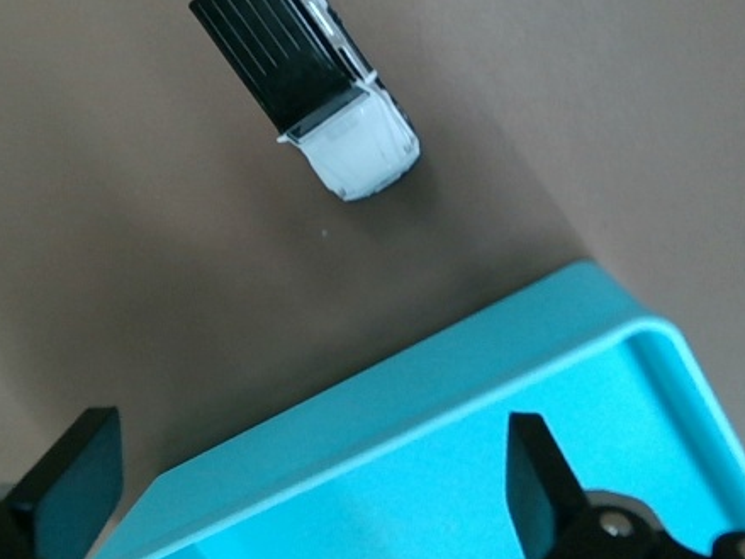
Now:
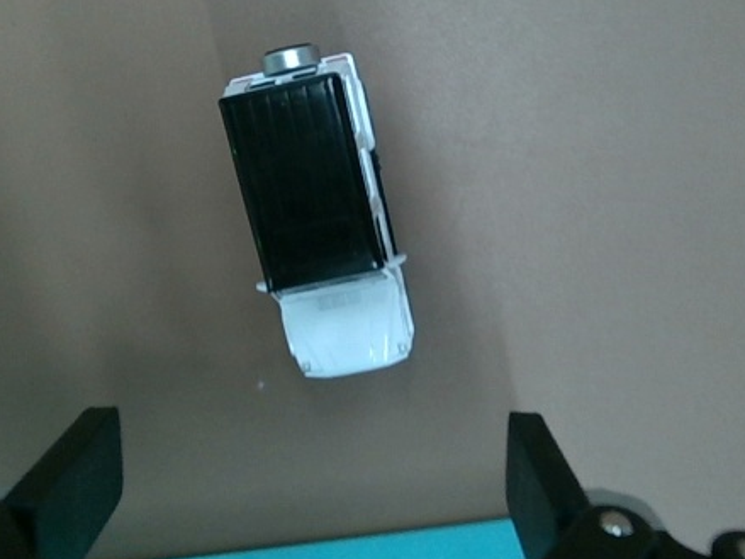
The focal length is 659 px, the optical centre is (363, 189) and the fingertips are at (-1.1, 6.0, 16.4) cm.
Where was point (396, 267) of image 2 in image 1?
[372, 82]
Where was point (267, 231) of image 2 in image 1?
[261, 90]
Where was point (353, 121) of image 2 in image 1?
out of view
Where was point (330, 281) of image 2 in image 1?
[324, 110]
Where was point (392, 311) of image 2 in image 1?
[387, 120]
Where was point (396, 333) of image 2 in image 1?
[397, 137]
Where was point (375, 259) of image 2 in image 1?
[350, 79]
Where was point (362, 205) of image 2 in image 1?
[323, 42]
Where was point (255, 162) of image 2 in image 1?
[231, 41]
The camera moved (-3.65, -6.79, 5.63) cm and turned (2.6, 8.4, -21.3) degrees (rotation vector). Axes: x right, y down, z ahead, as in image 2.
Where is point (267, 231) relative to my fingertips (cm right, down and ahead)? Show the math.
Match in image 1: (261, 90)
Lens distortion: small
Without the rotation = (261, 90) rotated by (-2.6, -8.4, 21.3) degrees = (202, 68)
Disparity in y = 68 − 231 = -163 px
Pixels from centre = 68 − 189 = -121 px
Depth = (focal length × move down − pixels from centre × move ahead) / disparity = (659 × (-6.79) − (-121) × 5.63) / (-163) = (-4474.61 − (-681.23)) / (-163) = -3793.38 / (-163) = 23.3 cm
Right of the camera = (x − centre x) × depth / focal length = (267 − 363) × 23.3 / 659 = -3.4 cm
Down from the camera = (y − centre y) × depth / focal length = (231 − 189) × 23.3 / 659 = 1.5 cm
Offset = (right, down, depth) − fingertips = (-3.4, 1.5, 23.3) − (-1.1, 6.0, 16.4) = (-2.3, -4.5, 6.9) cm
Between the fingers? no
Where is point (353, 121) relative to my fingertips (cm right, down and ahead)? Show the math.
Match in image 1: out of view, so can't triangulate
Depth ≈ 22.8 cm
Right of the camera = (x − centre x) × depth / focal length = (353 − 363) × 22.8 / 659 = -0.3 cm
Down from the camera = (y − centre y) × depth / focal length = (121 − 189) × 22.8 / 659 = -2.4 cm
Offset = (right, down, depth) − fingertips = (-0.3, -2.4, 22.8) − (-1.1, 6.0, 16.4) = (0.8, -8.4, 6.4) cm
Between the fingers? no
